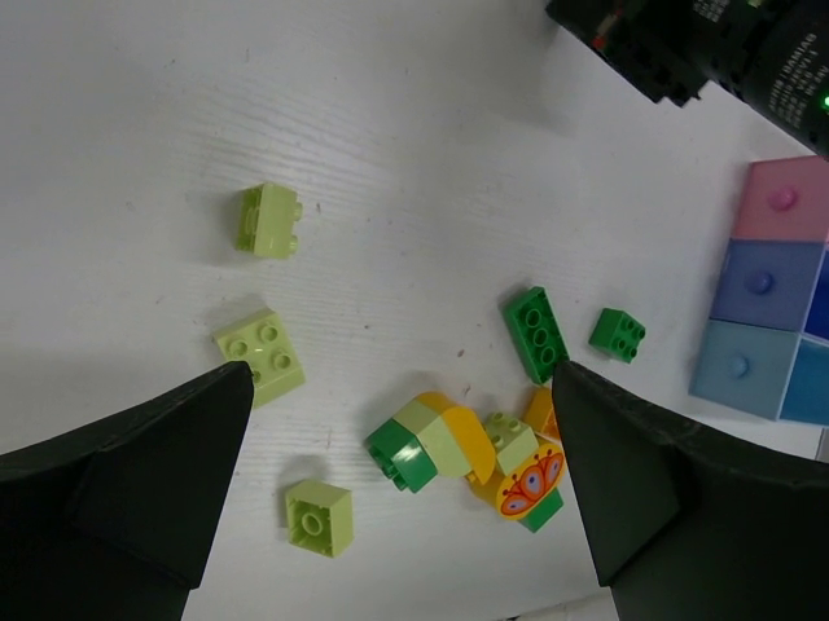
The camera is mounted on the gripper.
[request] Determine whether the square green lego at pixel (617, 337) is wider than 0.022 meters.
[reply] yes
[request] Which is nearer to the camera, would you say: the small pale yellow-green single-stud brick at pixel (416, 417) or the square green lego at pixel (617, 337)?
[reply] It looks like the small pale yellow-green single-stud brick is nearer.
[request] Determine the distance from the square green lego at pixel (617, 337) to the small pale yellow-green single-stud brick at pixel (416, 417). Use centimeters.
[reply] roughly 17.4 centimeters
